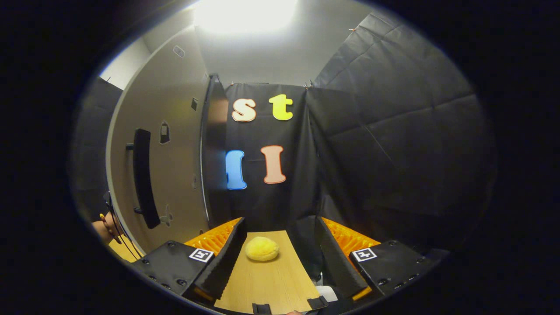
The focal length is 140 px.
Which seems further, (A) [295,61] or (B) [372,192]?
(A) [295,61]

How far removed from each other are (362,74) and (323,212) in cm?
98.8

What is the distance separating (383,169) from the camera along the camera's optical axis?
41.2cm

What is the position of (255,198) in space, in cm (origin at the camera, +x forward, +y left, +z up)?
(93.1, 17.6, -30.4)

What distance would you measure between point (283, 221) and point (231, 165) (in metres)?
0.602

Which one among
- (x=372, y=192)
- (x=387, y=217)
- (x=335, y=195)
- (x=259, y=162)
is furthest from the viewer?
(x=259, y=162)

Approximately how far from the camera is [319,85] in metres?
0.822

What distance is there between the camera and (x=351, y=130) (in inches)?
22.94

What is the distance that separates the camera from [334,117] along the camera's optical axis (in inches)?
27.77

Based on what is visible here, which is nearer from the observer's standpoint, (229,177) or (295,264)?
(295,264)

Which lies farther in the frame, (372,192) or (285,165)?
(285,165)

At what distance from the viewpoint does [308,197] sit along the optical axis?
0.982 m

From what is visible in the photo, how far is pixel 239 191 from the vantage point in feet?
2.974

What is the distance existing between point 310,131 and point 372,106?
63.1 centimetres

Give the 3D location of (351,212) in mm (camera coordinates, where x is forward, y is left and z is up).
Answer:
(636, -387, -321)

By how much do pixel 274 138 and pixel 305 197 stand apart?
1.776 feet

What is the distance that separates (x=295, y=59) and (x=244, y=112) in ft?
2.317

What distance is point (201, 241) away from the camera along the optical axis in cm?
8.0

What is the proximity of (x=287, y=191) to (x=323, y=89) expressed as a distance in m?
0.849

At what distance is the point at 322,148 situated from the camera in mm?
906

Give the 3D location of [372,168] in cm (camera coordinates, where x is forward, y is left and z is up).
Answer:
(47.6, -37.3, -3.5)

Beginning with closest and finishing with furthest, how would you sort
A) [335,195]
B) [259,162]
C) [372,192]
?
[372,192] < [335,195] < [259,162]

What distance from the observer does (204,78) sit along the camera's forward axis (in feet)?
1.239
